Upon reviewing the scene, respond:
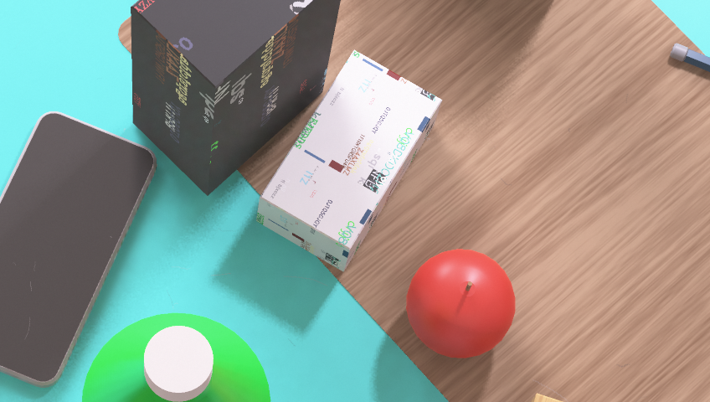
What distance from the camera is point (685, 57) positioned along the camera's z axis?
1359 millimetres

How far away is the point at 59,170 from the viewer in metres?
1.299

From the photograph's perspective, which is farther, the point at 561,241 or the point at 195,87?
the point at 561,241

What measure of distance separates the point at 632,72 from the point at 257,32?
0.298 meters

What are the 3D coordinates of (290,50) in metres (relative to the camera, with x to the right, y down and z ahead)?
(-0.036, -0.082, 1.208)

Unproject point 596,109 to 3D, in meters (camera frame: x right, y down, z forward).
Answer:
(0.148, -0.056, 1.350)

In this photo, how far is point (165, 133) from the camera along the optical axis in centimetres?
128.3

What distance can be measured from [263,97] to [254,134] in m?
0.052

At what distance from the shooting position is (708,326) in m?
1.310

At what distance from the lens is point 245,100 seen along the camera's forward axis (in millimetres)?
1214

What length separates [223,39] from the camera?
3.804 feet

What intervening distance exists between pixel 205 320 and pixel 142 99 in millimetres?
262

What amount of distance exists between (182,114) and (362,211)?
0.397 ft

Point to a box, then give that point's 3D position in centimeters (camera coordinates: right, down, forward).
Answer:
(347, 160), at (-0.4, -2.4, 127.8)

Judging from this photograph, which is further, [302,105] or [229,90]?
[302,105]

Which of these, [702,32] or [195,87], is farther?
[702,32]

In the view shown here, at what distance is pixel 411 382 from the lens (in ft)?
4.211

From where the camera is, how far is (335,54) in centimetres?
134.7
